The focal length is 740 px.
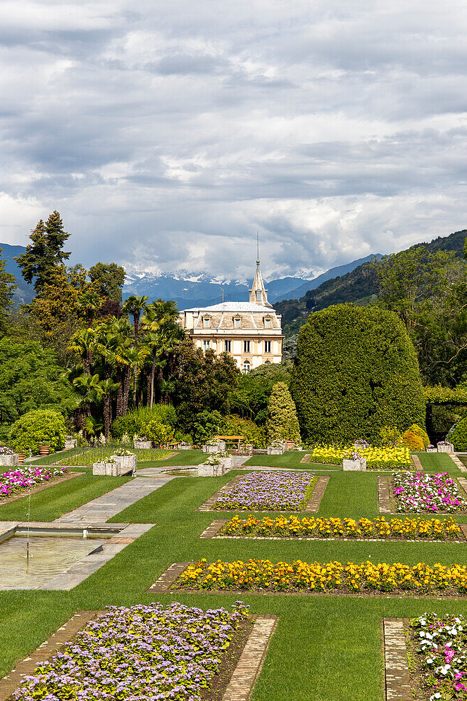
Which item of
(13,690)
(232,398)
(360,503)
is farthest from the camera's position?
(232,398)

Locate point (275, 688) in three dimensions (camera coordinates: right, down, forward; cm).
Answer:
(58, 467, 1034)

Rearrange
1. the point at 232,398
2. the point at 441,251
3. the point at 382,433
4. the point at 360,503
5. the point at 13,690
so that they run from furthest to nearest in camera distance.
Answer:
the point at 441,251, the point at 232,398, the point at 382,433, the point at 360,503, the point at 13,690

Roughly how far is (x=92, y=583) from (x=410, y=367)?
30.3 metres

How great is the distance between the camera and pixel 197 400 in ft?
159

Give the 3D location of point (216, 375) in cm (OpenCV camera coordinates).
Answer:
(-111, 165, 4898)

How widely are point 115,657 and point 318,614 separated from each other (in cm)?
380

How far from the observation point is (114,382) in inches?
1822

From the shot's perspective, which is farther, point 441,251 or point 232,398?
point 441,251

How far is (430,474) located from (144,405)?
28.6 m

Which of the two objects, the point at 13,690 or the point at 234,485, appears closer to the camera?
the point at 13,690

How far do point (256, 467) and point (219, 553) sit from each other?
486 inches

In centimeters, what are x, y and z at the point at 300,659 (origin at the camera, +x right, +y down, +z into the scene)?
(101, 469, 1133)

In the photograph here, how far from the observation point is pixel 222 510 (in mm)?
22098

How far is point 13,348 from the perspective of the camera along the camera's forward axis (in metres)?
39.5

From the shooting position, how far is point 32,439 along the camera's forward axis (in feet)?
109

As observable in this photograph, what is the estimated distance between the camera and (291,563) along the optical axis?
638 inches

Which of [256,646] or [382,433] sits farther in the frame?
[382,433]

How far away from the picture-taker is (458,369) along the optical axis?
5430 cm

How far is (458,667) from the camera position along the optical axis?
420 inches

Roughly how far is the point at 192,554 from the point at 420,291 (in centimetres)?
5526

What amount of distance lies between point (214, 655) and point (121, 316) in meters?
61.2

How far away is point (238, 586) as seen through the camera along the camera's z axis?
14906 mm
